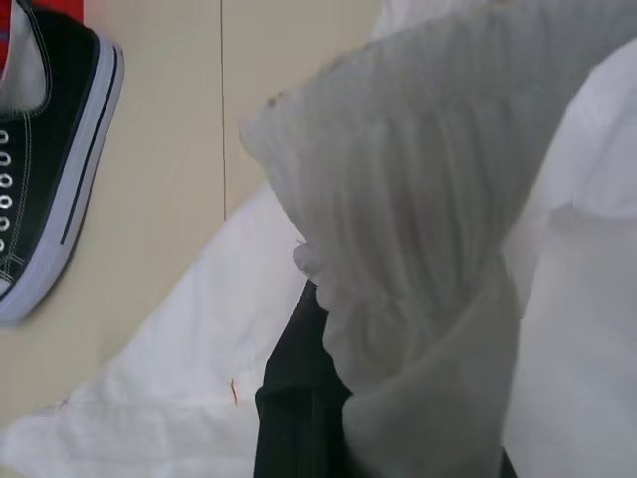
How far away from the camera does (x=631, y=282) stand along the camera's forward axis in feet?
0.526

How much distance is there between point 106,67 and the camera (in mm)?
324

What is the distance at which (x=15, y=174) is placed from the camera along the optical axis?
0.308m

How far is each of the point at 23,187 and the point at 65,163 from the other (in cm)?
3.7

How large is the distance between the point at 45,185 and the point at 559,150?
0.346m

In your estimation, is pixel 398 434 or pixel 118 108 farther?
pixel 118 108

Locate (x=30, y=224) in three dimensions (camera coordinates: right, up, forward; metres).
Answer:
(-0.221, 0.012, 0.300)

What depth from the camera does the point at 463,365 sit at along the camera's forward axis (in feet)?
0.263

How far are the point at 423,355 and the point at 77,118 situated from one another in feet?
1.108

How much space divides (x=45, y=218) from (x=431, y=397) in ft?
1.077

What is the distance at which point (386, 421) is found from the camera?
64 mm

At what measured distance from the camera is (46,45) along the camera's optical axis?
1.024 ft

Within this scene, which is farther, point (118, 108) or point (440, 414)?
point (118, 108)

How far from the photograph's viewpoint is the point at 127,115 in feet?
1.037

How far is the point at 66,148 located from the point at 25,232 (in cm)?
7.2

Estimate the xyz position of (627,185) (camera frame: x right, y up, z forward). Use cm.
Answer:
(13.0, 2.3, 16.3)

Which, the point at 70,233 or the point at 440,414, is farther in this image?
the point at 70,233

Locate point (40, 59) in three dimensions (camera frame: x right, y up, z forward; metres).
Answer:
(-0.225, 0.147, 0.315)

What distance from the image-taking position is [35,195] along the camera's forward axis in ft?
0.996

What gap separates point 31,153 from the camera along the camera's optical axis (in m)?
0.311
